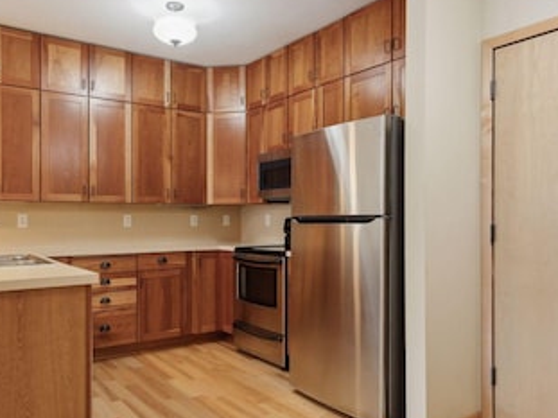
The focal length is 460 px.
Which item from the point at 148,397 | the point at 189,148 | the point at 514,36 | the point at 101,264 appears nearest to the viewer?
the point at 514,36

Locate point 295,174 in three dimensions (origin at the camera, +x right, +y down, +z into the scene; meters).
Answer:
(0.10, -0.22, 3.08)

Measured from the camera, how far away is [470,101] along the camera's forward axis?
2571mm

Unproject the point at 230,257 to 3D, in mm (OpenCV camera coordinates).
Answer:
(-463, 452, 4273)

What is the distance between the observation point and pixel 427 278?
2.36 m

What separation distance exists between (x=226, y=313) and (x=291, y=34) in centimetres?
250

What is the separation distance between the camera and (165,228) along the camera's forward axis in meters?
4.64

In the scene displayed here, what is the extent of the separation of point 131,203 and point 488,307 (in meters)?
3.09

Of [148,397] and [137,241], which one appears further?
[137,241]

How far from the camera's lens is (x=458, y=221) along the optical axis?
8.21 ft

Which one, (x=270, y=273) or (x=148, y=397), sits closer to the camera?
(x=148, y=397)

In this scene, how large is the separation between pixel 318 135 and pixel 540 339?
5.33 feet

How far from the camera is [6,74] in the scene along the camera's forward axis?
3495 millimetres

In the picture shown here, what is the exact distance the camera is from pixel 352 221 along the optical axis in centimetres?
265

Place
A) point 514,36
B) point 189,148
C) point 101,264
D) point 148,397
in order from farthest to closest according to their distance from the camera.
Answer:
point 189,148 > point 101,264 > point 148,397 > point 514,36

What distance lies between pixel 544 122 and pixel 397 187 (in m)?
0.76

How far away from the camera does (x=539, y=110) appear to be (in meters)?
2.36

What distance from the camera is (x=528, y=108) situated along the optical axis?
2.40m

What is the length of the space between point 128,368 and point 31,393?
179 centimetres

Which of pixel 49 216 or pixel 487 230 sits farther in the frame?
pixel 49 216

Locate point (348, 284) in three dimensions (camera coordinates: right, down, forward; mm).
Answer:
(388, 430, 2645)

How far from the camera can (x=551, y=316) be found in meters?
2.32

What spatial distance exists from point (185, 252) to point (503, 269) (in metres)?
2.59
